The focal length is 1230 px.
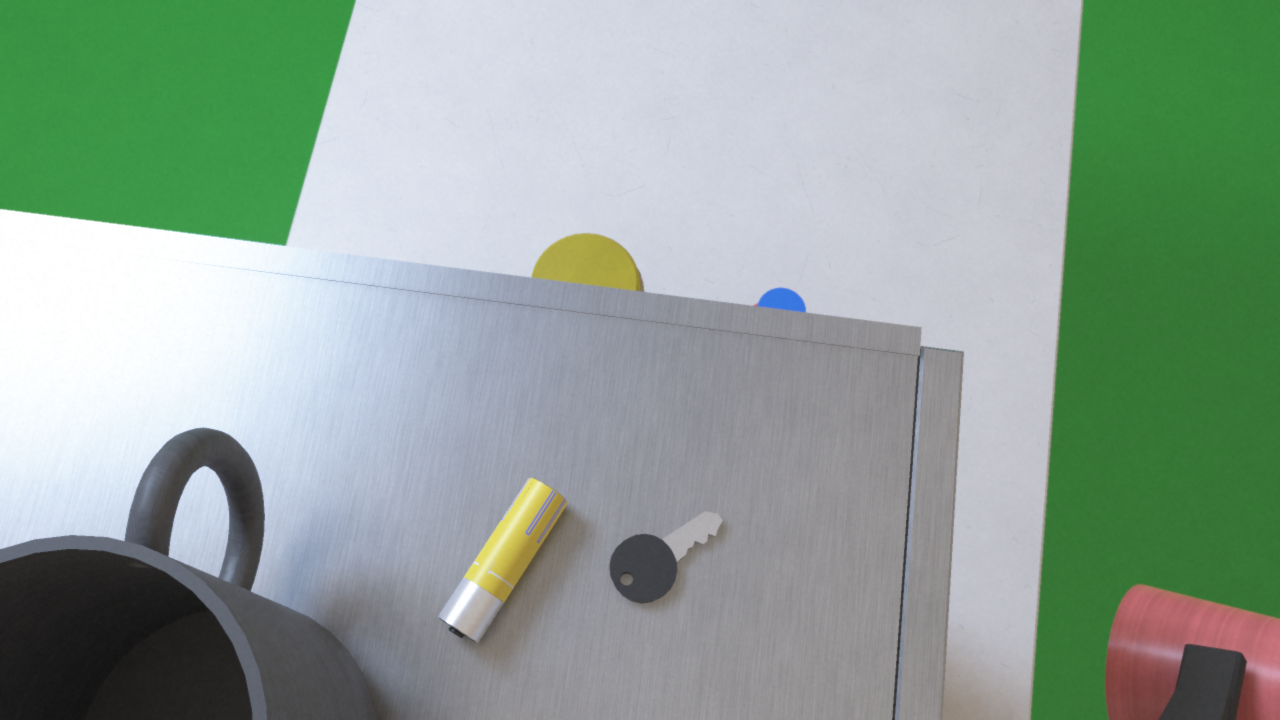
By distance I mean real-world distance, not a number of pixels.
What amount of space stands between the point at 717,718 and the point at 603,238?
46.3 centimetres

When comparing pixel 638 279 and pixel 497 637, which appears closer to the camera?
pixel 497 637

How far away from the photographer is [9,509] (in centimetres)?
38.3

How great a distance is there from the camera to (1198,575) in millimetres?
1702

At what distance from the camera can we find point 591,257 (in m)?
0.78

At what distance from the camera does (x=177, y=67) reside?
1955 mm

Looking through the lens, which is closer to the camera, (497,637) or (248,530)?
(248,530)

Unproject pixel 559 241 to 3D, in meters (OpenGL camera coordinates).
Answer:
(-0.052, 0.076, -0.785)

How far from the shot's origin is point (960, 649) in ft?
2.64

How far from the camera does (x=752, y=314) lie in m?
0.40

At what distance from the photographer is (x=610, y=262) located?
78.0 cm

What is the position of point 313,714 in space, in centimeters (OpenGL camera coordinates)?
(-7.8, -8.4, -29.2)

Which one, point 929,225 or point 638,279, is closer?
point 638,279

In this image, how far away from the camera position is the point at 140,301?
40.5 centimetres

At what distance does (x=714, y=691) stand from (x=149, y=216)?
1.73 meters

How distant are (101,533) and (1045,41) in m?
0.80

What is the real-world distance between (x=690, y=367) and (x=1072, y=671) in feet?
4.76

